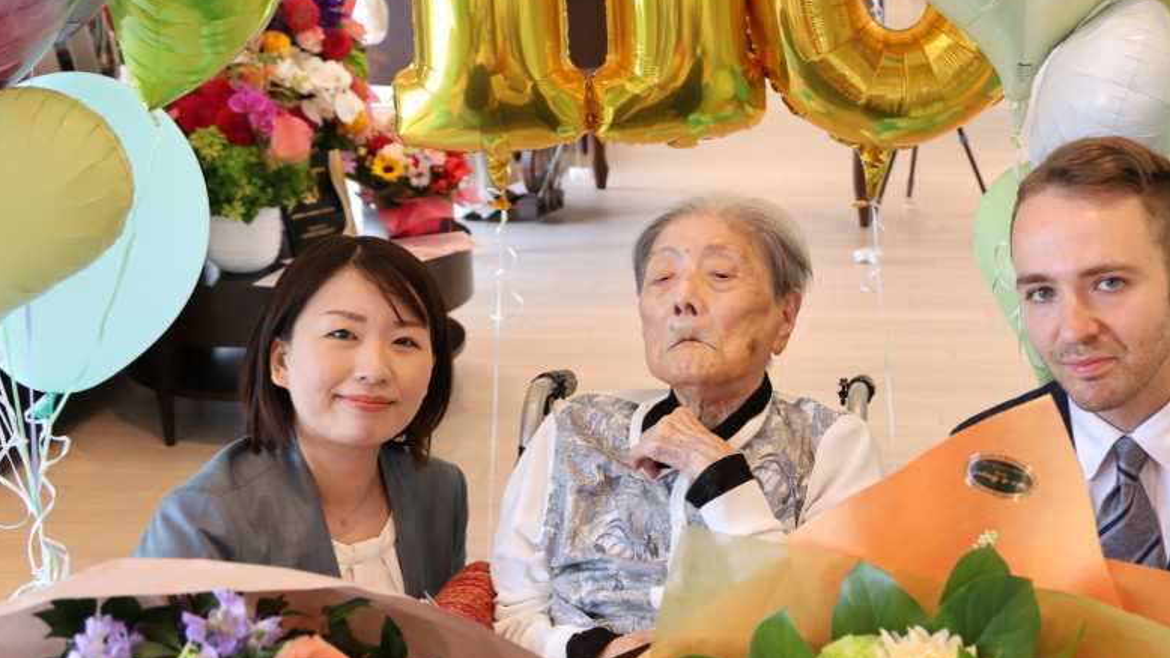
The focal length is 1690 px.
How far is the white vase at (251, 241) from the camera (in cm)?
441.0
